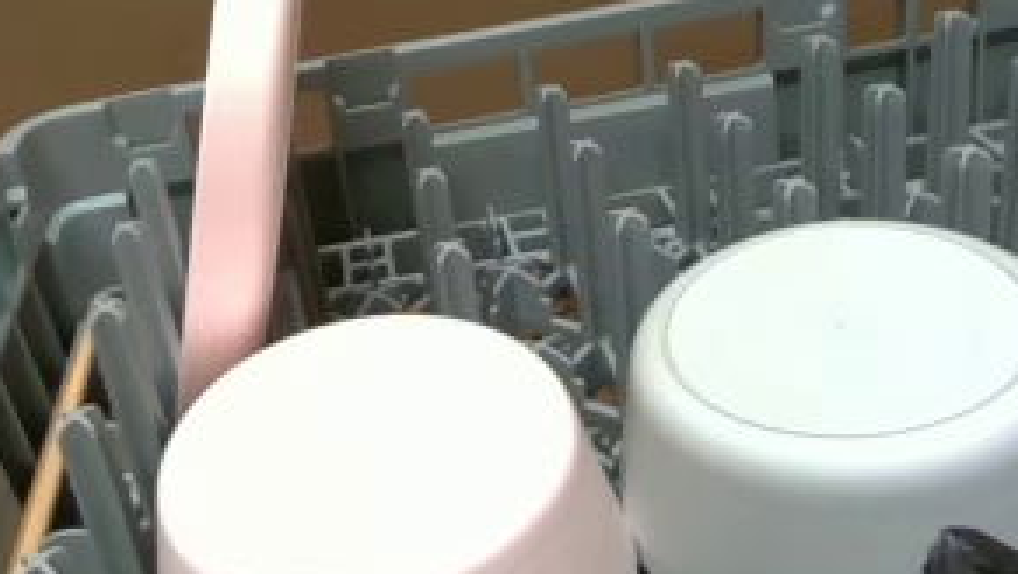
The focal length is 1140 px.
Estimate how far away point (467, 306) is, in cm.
42.9
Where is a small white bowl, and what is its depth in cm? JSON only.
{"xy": [869, 404], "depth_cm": 23.2}
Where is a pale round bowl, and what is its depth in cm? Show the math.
Pixel: (393, 540)
Edges: (159, 549), (631, 549)
Span in pixels = 631 - 159 = 472 px
Real span ≈ 10.5 cm
Distance from the camera = focal length · real span / span in pixels = 1140 · 10.5 / 472 = 25.4 cm
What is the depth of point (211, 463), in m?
0.262
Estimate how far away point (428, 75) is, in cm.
48.3
